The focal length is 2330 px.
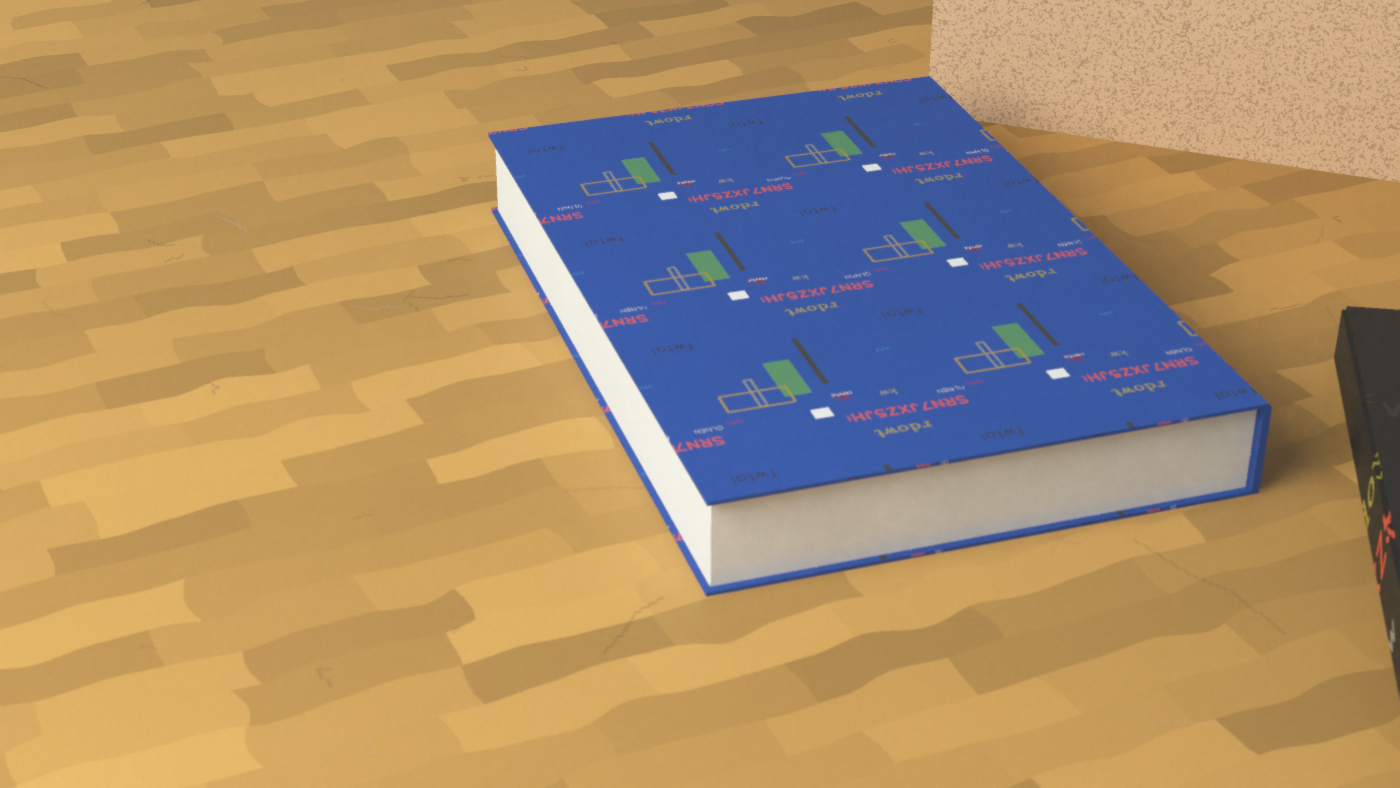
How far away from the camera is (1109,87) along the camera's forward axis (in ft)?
2.239

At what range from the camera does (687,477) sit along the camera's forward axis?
49.7 cm

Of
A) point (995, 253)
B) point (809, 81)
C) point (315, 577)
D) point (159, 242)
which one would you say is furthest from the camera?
point (809, 81)

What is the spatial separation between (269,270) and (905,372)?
187mm

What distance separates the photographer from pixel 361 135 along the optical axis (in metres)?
0.691

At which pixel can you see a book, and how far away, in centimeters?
[860, 333], 54.0 centimeters

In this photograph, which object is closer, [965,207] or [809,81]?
[965,207]

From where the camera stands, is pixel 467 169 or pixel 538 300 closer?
pixel 538 300

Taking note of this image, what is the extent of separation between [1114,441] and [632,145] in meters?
0.180

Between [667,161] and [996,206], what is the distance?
0.291 ft

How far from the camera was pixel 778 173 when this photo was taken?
614mm

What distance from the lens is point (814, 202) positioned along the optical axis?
0.599m

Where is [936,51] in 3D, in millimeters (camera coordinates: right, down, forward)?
(71, -102, 696)

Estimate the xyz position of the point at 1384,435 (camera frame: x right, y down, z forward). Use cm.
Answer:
(15.3, 0.9, 52.0)

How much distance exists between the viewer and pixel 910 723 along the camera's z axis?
0.455 m

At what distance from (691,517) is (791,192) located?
0.134 meters

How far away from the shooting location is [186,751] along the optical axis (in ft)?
1.467

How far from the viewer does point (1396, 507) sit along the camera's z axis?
495mm
